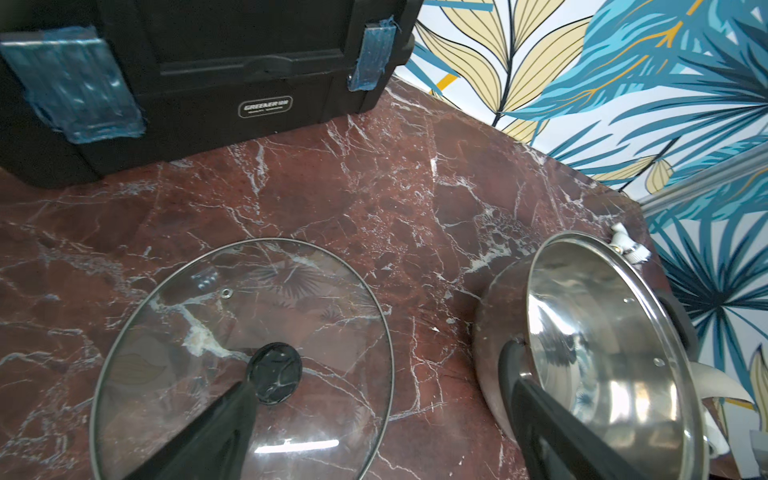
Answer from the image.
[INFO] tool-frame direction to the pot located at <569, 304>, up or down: down
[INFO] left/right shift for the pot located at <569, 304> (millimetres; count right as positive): 274
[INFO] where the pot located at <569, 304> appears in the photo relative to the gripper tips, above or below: above
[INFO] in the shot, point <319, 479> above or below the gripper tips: below
